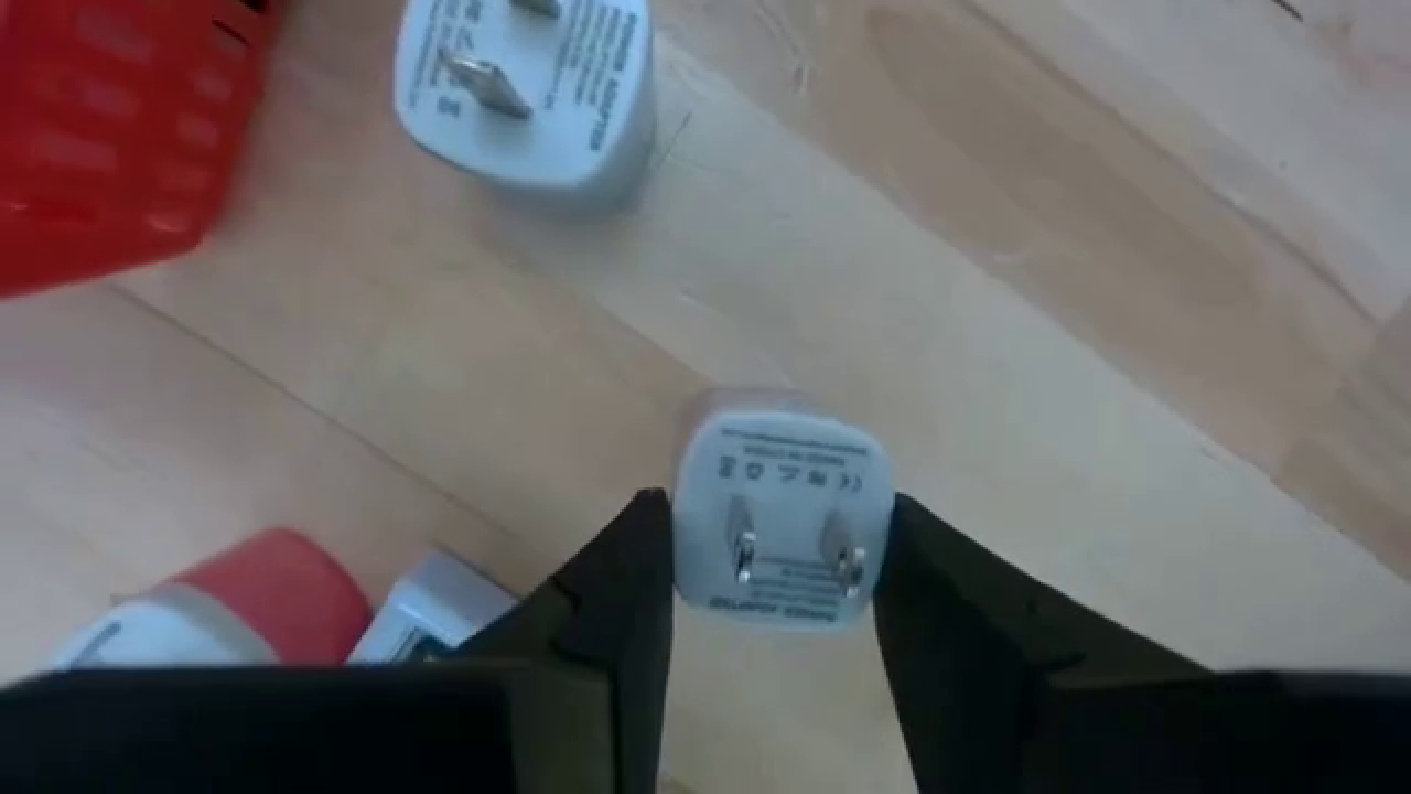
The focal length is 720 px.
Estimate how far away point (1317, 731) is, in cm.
3.6
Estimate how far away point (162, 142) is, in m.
0.098
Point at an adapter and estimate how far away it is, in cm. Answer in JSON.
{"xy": [785, 492], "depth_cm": 9.4}
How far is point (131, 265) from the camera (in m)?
0.101
